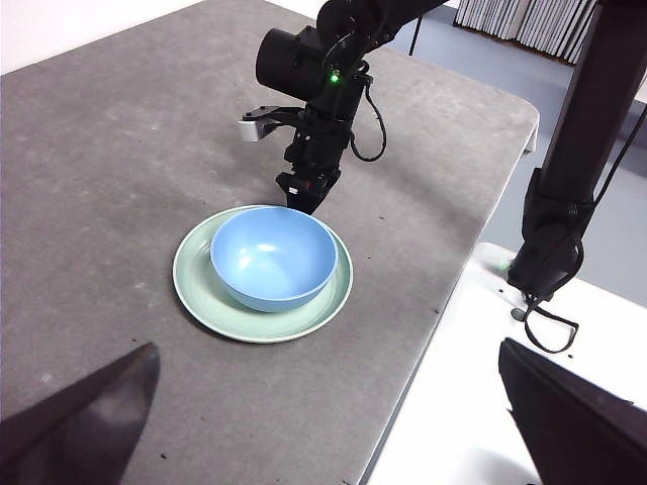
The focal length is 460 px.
As seen in the photo, from the blue bowl at 274,258 the gripper is off to the right.
In image coordinates, the green plate at 199,293 lies on the following side of the gripper: left.
